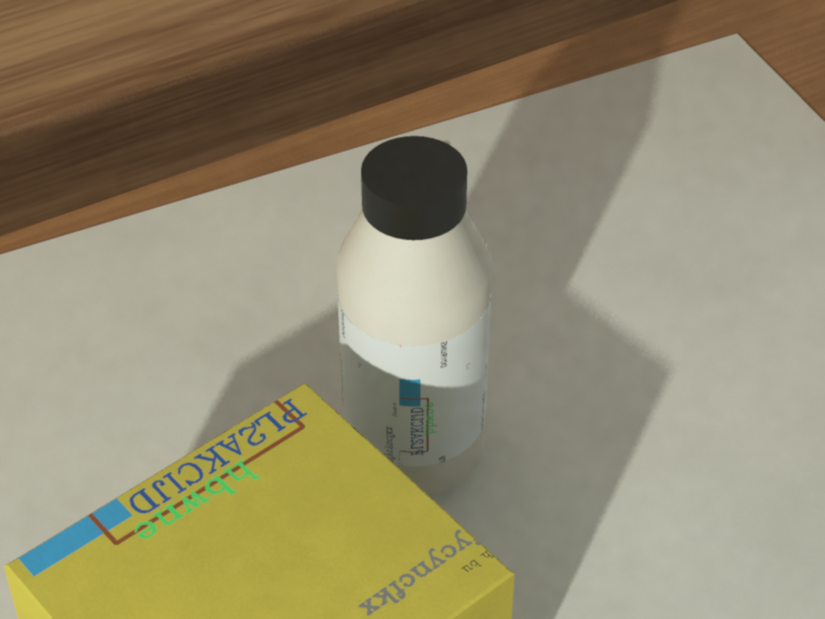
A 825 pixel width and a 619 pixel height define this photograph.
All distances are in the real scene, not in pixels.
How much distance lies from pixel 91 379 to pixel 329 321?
85 mm

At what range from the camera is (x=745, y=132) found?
27.18 inches

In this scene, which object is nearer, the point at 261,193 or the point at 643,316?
the point at 643,316

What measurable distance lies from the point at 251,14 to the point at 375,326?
21.04 inches

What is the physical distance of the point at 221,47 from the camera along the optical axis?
1016 mm

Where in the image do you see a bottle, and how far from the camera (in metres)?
(416, 313), 0.505 metres

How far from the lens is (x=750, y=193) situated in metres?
0.665

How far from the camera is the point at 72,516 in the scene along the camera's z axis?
558 mm

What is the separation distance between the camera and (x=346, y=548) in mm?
459

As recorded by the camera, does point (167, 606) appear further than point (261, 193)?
No

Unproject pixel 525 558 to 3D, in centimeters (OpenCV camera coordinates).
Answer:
(3.5, 7.7, 54.6)

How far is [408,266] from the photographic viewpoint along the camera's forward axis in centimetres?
50.0

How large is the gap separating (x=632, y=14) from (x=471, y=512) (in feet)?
2.225

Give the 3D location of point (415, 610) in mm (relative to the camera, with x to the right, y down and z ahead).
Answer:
(1, 76, 445)

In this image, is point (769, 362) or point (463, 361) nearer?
point (463, 361)

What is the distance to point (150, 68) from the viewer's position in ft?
3.280

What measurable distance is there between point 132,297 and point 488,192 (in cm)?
14.0

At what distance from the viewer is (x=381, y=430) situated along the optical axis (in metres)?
0.544
